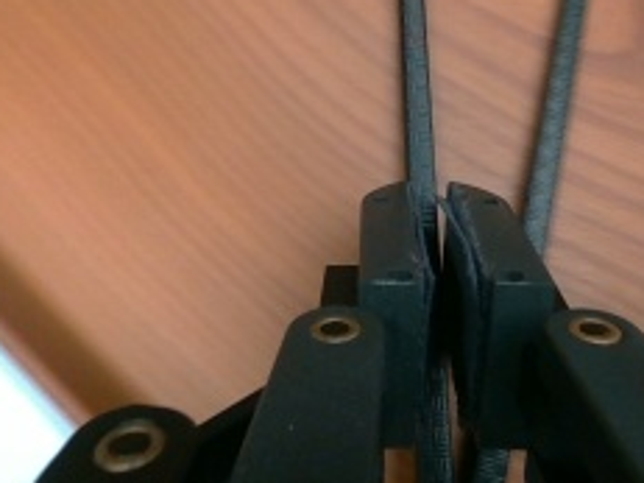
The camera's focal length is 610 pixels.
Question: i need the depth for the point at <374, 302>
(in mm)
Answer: Approx. 75 mm.

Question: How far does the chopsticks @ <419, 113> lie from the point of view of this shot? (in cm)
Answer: Approx. 11.6 cm.

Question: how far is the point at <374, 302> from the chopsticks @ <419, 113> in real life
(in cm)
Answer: Approx. 5.4 cm.

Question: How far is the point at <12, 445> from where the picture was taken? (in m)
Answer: Approx. 0.110 m.

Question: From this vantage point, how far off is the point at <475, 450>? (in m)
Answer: Approx. 0.085 m.

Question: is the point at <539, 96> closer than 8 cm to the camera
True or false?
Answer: False.

